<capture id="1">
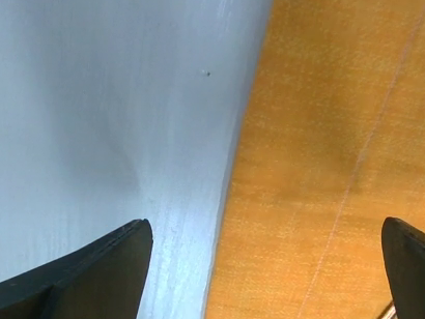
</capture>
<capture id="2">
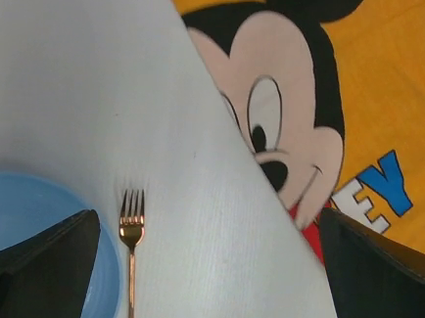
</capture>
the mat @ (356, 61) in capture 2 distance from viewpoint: 0.450 meters
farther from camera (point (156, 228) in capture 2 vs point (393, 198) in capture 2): point (393, 198) in capture 2
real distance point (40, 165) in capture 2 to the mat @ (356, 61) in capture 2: 0.361 meters
